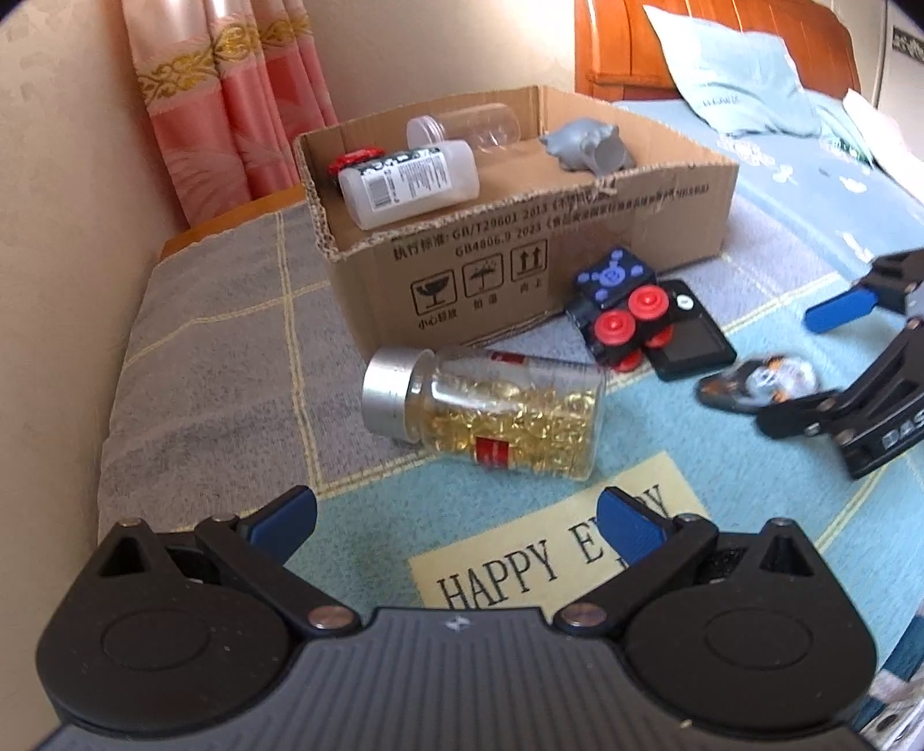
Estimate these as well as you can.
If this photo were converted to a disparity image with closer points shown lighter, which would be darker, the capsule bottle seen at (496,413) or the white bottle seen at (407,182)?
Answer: the white bottle
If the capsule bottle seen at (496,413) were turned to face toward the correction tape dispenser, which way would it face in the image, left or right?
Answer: right
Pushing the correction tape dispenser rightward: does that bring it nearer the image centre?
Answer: no
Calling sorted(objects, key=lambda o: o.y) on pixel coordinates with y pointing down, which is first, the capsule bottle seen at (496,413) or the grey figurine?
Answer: the grey figurine
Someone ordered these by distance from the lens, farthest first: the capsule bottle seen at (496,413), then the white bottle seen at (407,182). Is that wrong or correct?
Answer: wrong
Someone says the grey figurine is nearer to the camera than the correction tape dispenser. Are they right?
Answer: no
